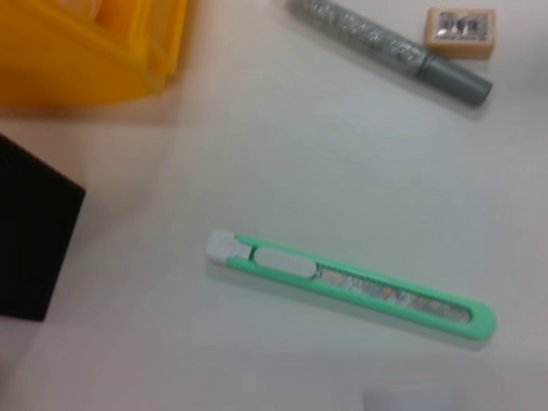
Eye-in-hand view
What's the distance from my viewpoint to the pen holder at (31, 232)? 23.7 centimeters
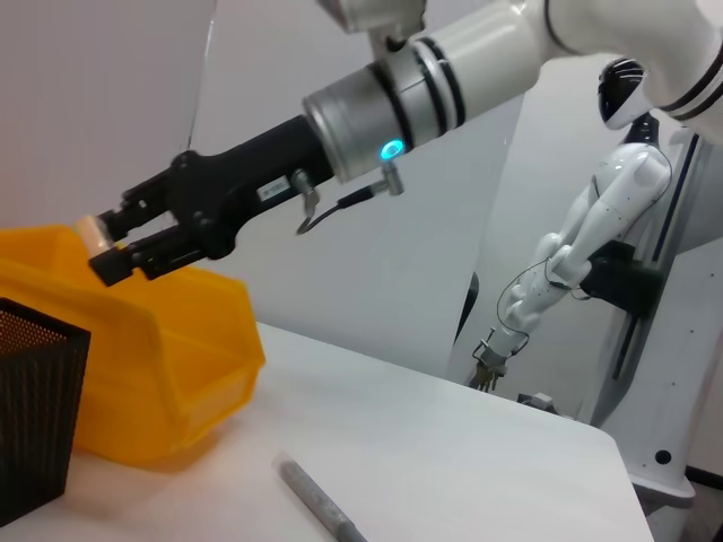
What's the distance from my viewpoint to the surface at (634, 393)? 205.2 centimeters
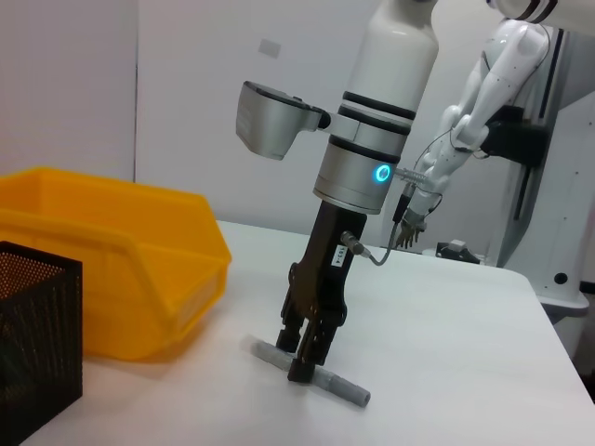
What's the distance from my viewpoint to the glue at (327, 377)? 46.6 centimeters
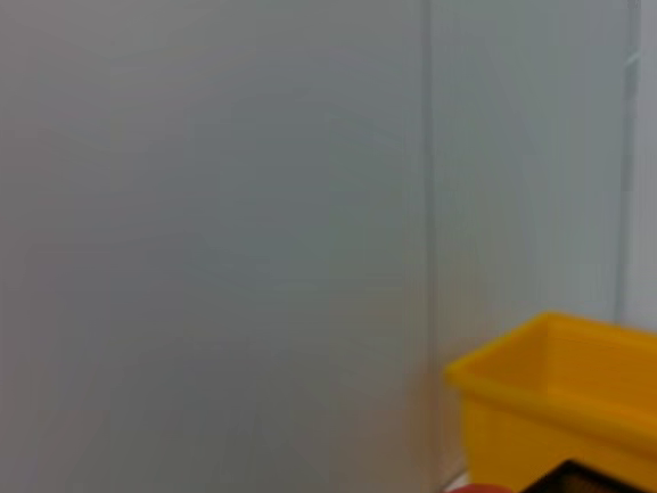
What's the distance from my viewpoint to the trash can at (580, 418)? 39.1 centimeters
